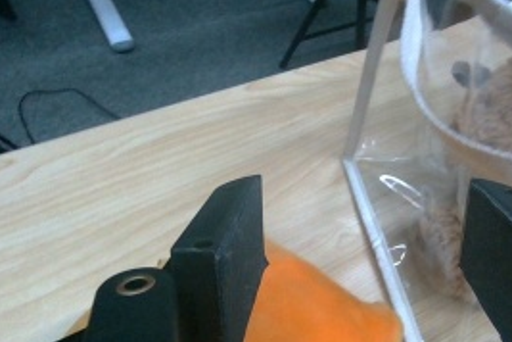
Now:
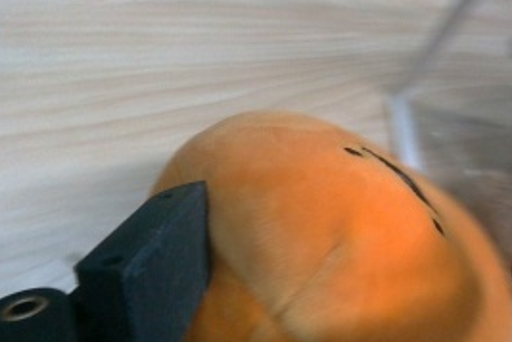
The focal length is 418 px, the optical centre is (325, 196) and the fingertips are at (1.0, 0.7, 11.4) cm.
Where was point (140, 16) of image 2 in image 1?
[131, 162]
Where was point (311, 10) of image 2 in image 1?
[264, 107]
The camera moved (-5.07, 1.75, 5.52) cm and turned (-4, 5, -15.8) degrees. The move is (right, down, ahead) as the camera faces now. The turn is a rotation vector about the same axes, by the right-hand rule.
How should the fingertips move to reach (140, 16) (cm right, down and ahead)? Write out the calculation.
Match in image 1: (131, 162)
Lens distortion: small
Without the rotation = (131, 162) rotated by (4, -5, 15.8) degrees = (104, 71)
Disparity in y = 71 − 16 = 55 px
Pixels from centre = 71 − 196 = -125 px
Depth = (focal length × move down − pixels from centre × move ahead) ÷ disparity = (418 × 1.75 − (-125) × 5.52) ÷ 55 = (731.5 − (-690)) ÷ 55 = 1421.5 ÷ 55 = 25.8 cm
Right of the camera = (x − centre x) × depth ÷ focal length = (140 − 325) × 25.8 ÷ 418 = -11.4 cm
Down from the camera = (y − centre y) × depth ÷ focal length = (16 − 196) × 25.8 ÷ 418 = -11.1 cm
From the fingertips = (right, down, depth) − fingertips = (-11.4, -11.1, 25.8) − (1.0, 0.7, 11.4) = (-12.4, -11.8, 14.4) cm
Would closing now pinch that exact spot? no
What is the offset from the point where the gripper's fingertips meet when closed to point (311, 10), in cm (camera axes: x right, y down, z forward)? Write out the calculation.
Match in image 1: (264, 107)
Lens distortion: small
Without the rotation = (264, 107) rotated by (4, -5, 15.8) degrees = (257, 56)
Disparity in x = 257 − 311 = -54 px
Pixels from centre = 257 − 325 = -68 px
Depth = (focal length × move right − pixels from centre × move ahead) ÷ disparity = (418 × (-5.07) − (-68) × 5.52) ÷ (-54) = (-2119.26 − (-375.36)) ÷ (-54) = -1743.9 ÷ (-54) = 32.3 cm
Right of the camera = (x − centre x) × depth ÷ focal length = (311 − 325) × 32.3 ÷ 418 = -1.1 cm
Down from the camera = (y − centre y) × depth ÷ focal length = (10 − 196) × 32.3 ÷ 418 = -14.4 cm
From the fingertips = (right, down, depth) − fingertips = (-1.1, -14.4, 32.3) − (1.0, 0.7, 11.4) = (-2.1, -15.1, 20.9) cm
Would closing now pinch that exact spot? no
